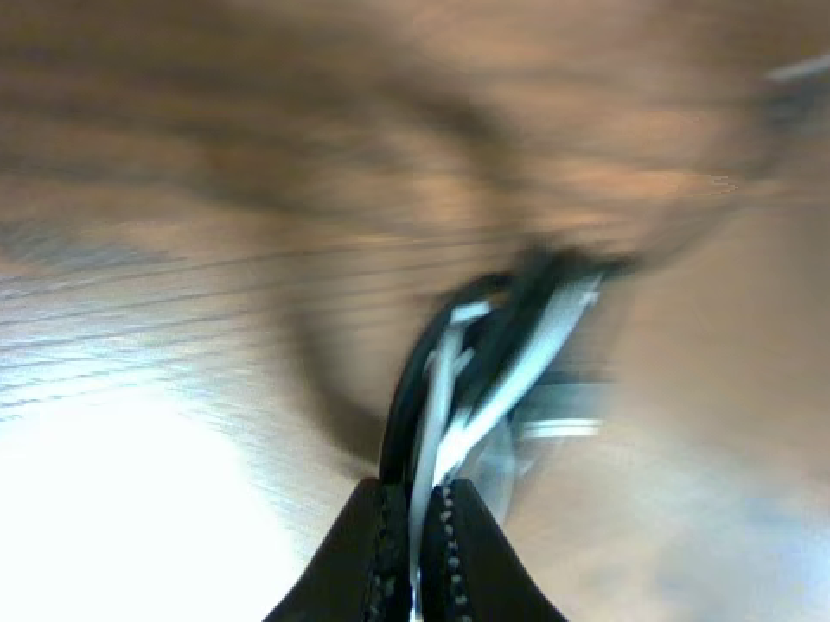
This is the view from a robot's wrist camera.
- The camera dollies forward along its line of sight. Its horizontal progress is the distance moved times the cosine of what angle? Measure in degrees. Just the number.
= 56
